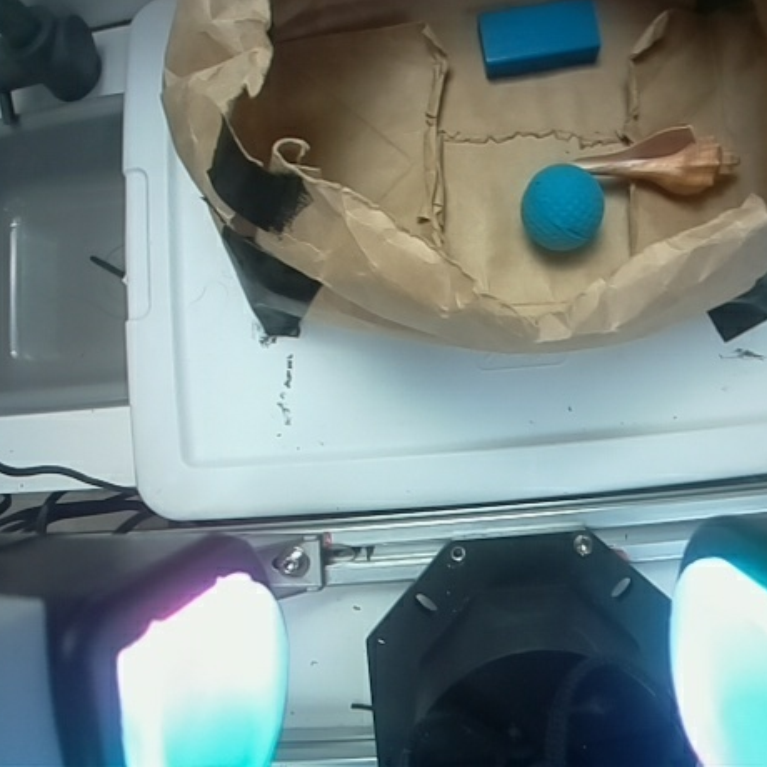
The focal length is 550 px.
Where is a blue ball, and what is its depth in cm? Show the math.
Location: (564, 209)
Endpoints: (562, 164), (562, 252)
Size in the image = 252 - 164 = 88 px
Physical size: about 4.1 cm
Depth = focal length * physical size / size in the image = 550 * 4.1 / 88 = 25.6 cm
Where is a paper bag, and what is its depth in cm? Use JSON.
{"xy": [367, 234], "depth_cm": 15.7}
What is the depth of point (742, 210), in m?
0.16
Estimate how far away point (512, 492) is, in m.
0.28
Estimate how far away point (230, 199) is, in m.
0.17
